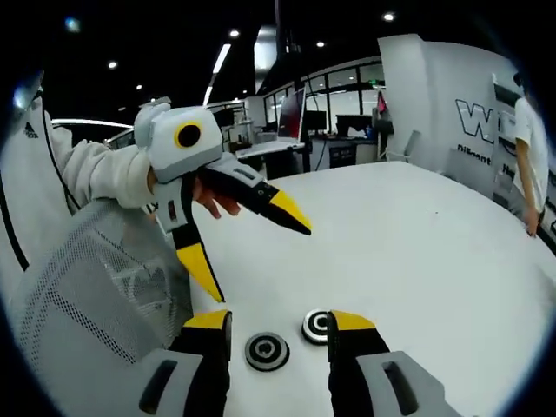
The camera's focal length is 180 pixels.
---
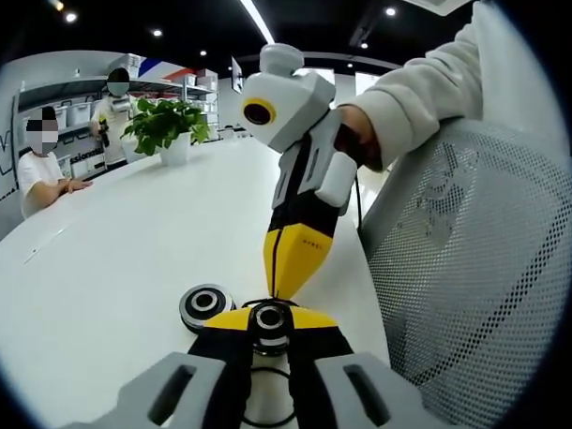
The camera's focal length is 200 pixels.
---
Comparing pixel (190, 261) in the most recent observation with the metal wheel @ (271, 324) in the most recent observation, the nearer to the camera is the metal wheel @ (271, 324) in the most recent observation.
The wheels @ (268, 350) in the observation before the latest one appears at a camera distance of 0.14 metres.
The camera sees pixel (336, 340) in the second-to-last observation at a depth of 0.08 metres.
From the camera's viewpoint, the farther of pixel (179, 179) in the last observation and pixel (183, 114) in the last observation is pixel (183, 114) in the last observation.
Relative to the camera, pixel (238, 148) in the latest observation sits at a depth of 0.97 metres.
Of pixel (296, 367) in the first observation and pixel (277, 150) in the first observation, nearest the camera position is pixel (296, 367) in the first observation.
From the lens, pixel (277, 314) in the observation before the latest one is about 0.20 metres away.
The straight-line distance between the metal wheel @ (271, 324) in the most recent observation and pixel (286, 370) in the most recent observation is 0.03 metres.
